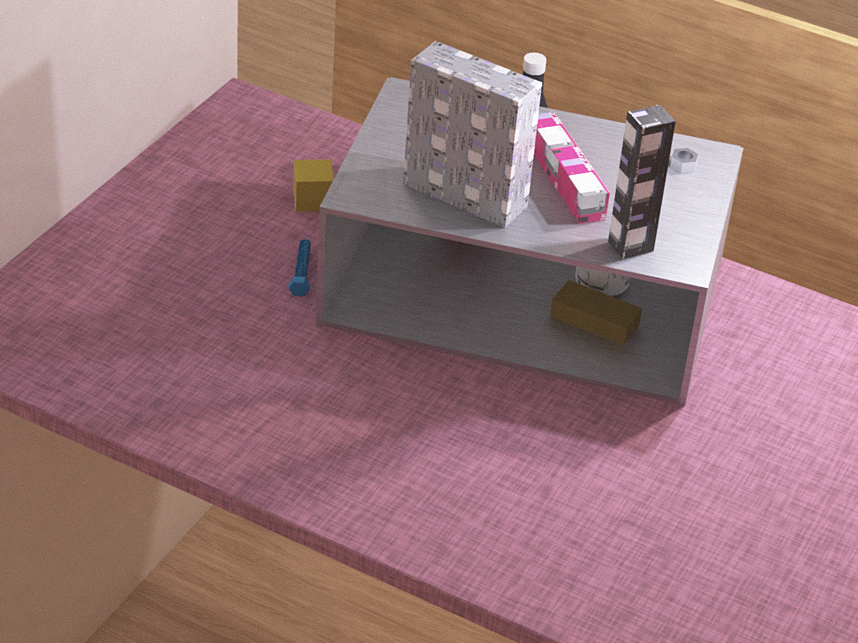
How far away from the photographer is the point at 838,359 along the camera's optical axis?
2.667 meters

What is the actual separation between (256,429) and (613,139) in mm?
623

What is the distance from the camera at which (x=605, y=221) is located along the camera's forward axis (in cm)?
254.6

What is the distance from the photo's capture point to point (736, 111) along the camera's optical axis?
309.4 centimetres

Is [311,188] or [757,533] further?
[311,188]

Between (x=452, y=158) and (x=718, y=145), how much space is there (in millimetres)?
402

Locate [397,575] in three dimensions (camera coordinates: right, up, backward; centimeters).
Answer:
(-3.7, -29.2, -232.9)

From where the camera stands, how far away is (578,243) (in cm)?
250.7

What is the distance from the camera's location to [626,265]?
247.8cm

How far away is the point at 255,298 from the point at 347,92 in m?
0.859

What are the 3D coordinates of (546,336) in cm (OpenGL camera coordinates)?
(15.4, -1.9, -265.2)

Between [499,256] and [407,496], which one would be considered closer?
[407,496]

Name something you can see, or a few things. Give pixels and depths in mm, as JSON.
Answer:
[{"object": "block", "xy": [595, 312], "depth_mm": 2649}]

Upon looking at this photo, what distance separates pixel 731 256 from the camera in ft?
10.662

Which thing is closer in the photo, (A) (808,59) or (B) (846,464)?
(B) (846,464)

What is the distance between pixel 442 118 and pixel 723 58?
2.389 feet

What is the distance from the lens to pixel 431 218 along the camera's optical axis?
2527mm

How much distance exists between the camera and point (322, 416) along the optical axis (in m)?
2.518
